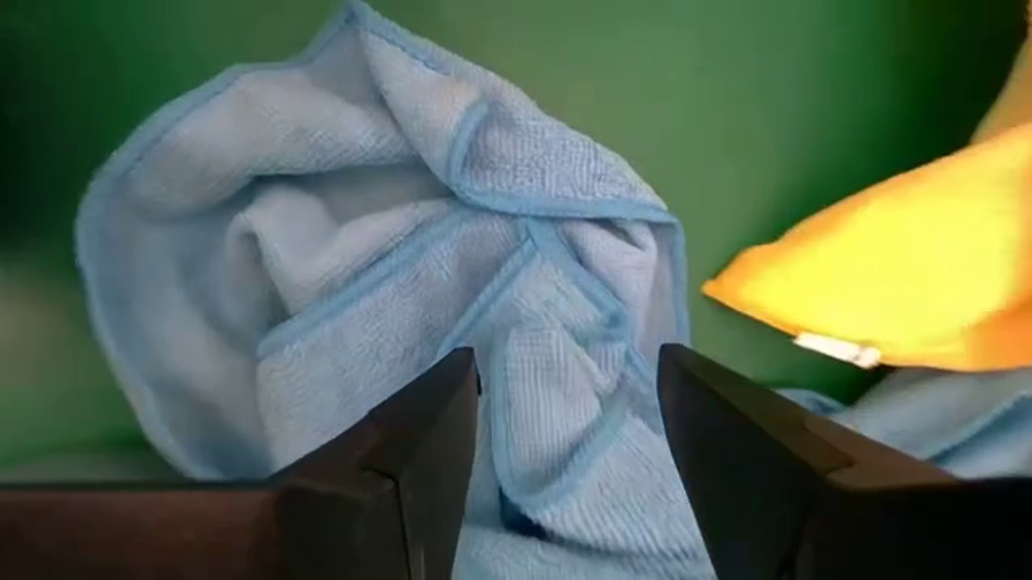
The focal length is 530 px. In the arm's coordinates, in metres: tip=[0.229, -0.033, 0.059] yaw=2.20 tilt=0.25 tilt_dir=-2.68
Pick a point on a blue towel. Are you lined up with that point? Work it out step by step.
Blue towel: pixel (482, 306)
Going straight down, the gripper lands at: (546, 337)
Gap right in the image ≈ -0.019 m
Gap up in the image ≈ 0.009 m
Image right, in the arm's axes = (cos(yaw), sin(yaw)) = (cos(2.20), sin(2.20)) = (-0.589, 0.808)
Image up, in the arm's axes = (-sin(yaw), cos(yaw)) = (-0.808, -0.589)
Move = gap right · image right + gap up · image up = -0.019 · (-0.589, 0.808) + 0.009 · (-0.808, -0.589) = (0.004, -0.021) m
Goal = tip + move = (0.229, -0.033) + (0.004, -0.021) = (0.233, -0.054) m
Length of the move = √(0.004² + (-0.021)²) = 0.021 m
Lined up (within 0.02 m)? 0.021 ≥ 0.02, so no
